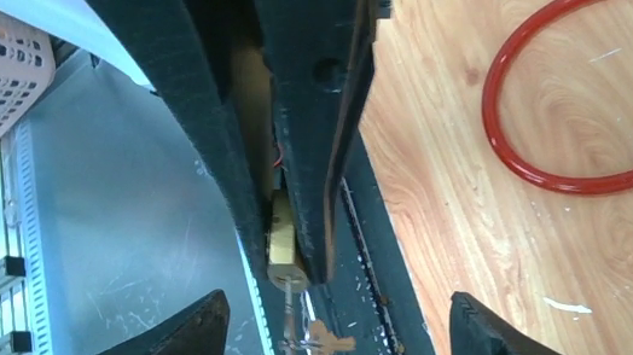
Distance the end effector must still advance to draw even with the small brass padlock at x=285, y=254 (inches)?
0.6 inches
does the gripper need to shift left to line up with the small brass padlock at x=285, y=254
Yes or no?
Yes
